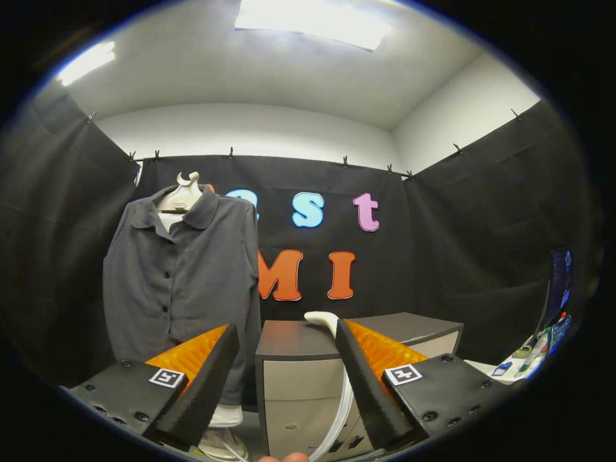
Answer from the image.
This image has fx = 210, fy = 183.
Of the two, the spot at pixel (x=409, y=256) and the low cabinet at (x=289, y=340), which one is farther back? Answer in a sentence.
Of the two, the spot at pixel (x=409, y=256) and the low cabinet at (x=289, y=340), the farther is the spot at pixel (x=409, y=256).
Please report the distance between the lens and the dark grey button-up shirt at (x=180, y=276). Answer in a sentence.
In camera coordinates, the dark grey button-up shirt at (x=180, y=276) has a depth of 0.42 metres.
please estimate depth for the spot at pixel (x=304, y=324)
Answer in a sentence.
Seen from the camera, the spot at pixel (x=304, y=324) lies at a depth of 0.65 metres.
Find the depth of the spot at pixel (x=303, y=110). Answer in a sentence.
Measured from the camera, the spot at pixel (x=303, y=110) is 2.53 metres away.
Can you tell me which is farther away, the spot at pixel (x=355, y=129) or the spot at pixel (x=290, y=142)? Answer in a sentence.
In terms of distance to the camera, between the spot at pixel (x=355, y=129) and the spot at pixel (x=290, y=142) the larger belongs to the spot at pixel (x=355, y=129).
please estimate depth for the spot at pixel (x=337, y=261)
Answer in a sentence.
Along the camera's viewing axis, the spot at pixel (x=337, y=261) is 1.24 metres out.
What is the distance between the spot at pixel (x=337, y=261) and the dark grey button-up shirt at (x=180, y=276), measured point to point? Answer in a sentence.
The real-world distance between the spot at pixel (x=337, y=261) and the dark grey button-up shirt at (x=180, y=276) is approximately 0.95 metres.
